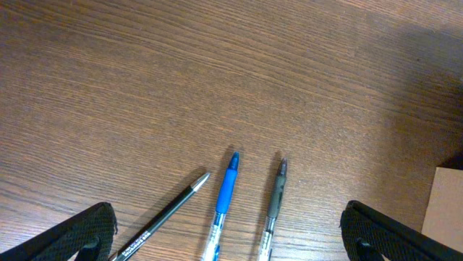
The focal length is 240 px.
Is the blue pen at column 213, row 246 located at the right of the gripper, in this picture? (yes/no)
no

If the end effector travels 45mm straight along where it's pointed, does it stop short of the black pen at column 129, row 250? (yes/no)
yes

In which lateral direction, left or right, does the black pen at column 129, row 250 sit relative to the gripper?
Left, I think.

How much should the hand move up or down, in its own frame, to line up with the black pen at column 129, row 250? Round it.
It's 11cm down in the gripper's frame.

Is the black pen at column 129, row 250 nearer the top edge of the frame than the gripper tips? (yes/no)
No.

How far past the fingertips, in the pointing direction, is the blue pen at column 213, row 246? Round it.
About 8cm.

